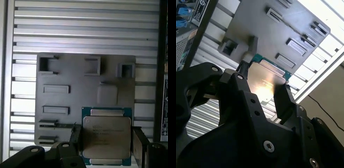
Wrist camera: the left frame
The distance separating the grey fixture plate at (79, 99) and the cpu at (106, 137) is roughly 0.237 meters.
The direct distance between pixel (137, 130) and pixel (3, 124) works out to 0.359 meters.
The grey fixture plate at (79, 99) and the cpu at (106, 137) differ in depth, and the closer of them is the cpu.
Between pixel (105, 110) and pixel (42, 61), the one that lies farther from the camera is pixel (42, 61).
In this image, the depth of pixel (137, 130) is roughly 0.150 meters.
